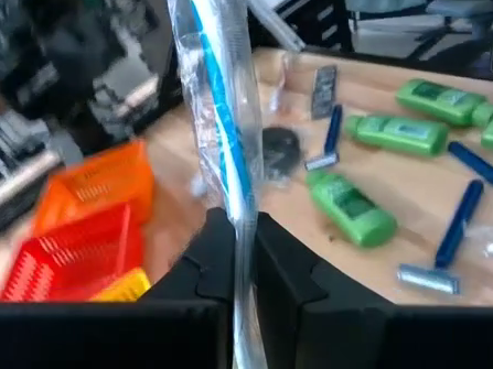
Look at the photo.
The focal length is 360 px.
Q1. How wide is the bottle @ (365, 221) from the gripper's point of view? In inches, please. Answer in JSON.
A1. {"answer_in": 1.4}

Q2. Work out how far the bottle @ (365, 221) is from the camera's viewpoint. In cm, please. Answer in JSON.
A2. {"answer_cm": 30.0}

